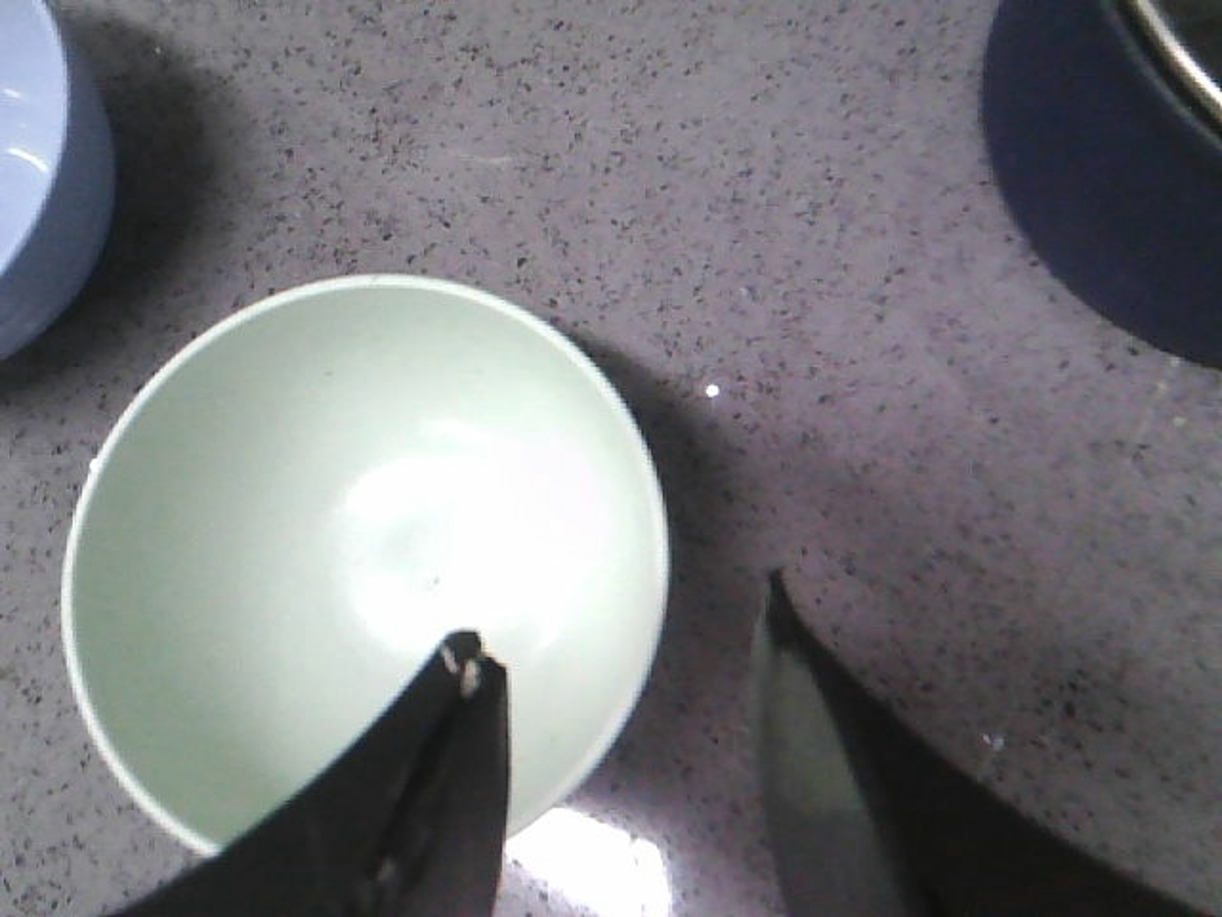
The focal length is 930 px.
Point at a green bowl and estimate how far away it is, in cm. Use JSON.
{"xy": [365, 554], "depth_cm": 25.1}
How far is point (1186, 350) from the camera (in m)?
0.240
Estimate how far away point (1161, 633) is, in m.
0.229
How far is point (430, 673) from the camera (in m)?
0.100
